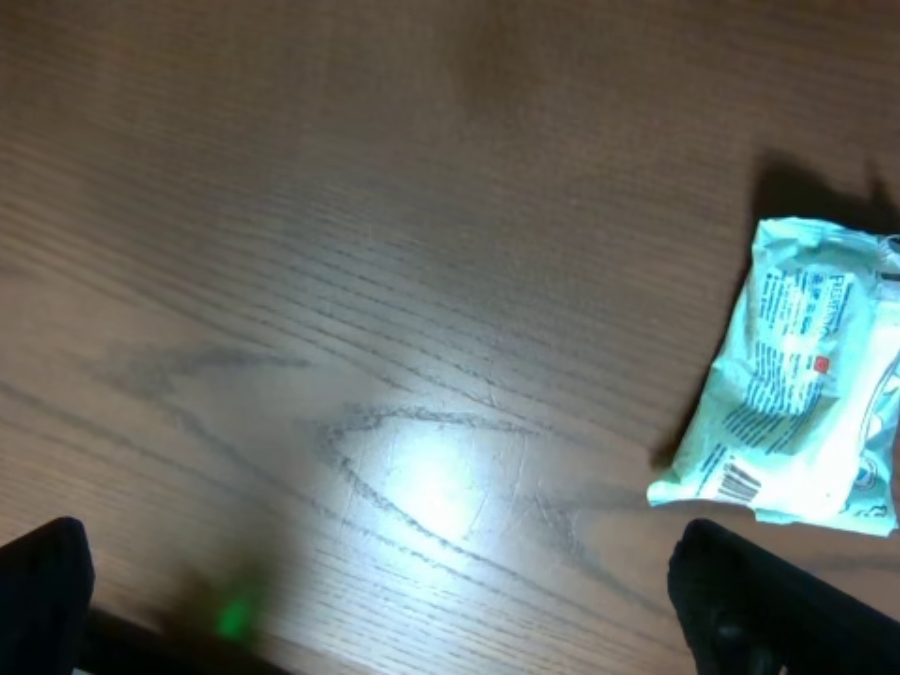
Question: Which direction, left or right, aligns the end effector with the packet at (848, 300)?
Answer: right

Question: How far ahead, along the approach direction, is the packet at (848, 300) from the gripper fingers? In inches, please.
Answer: 4.5

